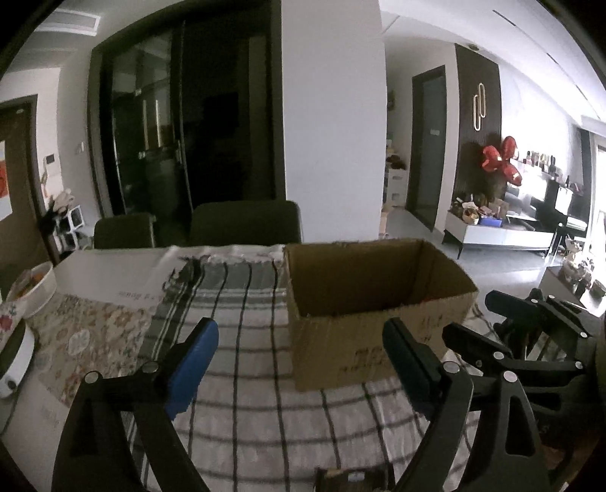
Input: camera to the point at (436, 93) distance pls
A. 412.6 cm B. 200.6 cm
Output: B
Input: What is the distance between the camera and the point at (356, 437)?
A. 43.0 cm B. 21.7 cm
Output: B
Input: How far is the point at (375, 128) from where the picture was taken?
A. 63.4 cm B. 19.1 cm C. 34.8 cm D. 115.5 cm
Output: D
